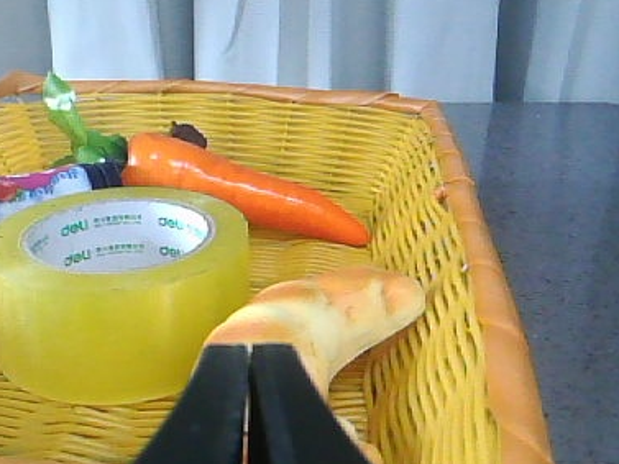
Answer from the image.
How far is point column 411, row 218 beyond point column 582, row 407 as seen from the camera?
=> 6.1 centimeters.
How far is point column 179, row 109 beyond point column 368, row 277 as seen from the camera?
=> 22.8 centimeters.
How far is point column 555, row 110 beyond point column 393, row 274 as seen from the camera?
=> 44.6 centimeters.
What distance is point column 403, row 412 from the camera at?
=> 26.8 centimeters.
